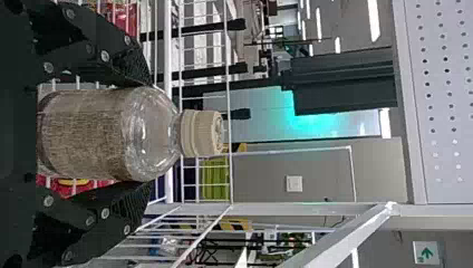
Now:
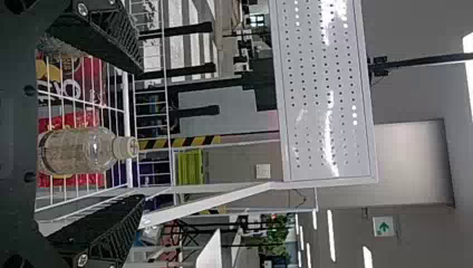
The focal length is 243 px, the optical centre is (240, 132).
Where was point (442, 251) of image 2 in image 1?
out of view
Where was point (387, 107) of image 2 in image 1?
hidden
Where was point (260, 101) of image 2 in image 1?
[299, 104]
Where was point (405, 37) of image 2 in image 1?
hidden
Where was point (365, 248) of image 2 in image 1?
out of view
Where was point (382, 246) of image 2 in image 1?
out of view
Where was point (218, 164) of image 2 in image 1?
[243, 175]
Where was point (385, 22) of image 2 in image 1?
hidden
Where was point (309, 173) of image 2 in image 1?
[458, 194]
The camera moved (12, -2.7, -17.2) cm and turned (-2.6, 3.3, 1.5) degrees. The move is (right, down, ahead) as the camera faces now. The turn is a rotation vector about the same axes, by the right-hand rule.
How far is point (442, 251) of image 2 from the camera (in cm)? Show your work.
Match in image 1: out of view, so can't triangulate
Depth ≈ 204.7 cm
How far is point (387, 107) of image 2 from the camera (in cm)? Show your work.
Match in image 1: hidden, so can't triangulate
Depth ≈ 259.8 cm
